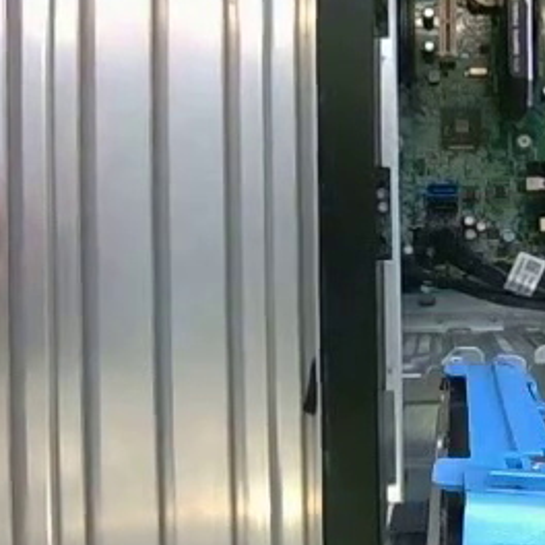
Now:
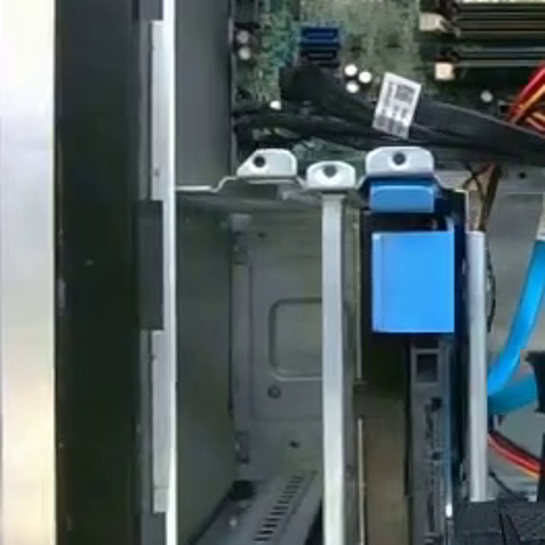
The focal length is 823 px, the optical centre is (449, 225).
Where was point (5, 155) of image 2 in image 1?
[175, 283]
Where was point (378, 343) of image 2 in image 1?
hidden
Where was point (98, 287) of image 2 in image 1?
[352, 457]
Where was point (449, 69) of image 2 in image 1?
out of view
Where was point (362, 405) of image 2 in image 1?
hidden
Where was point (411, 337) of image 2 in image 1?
out of view
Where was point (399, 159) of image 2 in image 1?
out of view
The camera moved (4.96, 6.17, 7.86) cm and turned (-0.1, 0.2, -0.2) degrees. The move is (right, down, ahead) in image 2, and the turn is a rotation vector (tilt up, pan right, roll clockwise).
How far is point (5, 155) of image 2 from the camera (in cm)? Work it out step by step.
Same point in image 1: (175, 283)
Lens distortion: small
Without the rotation = (175, 283) rotated by (0.1, -0.2, 0.2) degrees = (172, 281)
Shift in x = 172 - 5 = 167 px
Pixels from centre = 172 - 449 = -277 px
Depth = (focal length · move right - pixels from centre · move ahead) / shift = (823 · 4.96 - (-277) · 7.86) / 167 = (4082.08 - (-2177.22)) / 167 = 6259.3 / 167 = 37.5 cm
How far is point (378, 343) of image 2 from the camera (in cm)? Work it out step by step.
Same point in image 1: hidden, so can't triangulate
Depth by eye ≈ 21.5 cm
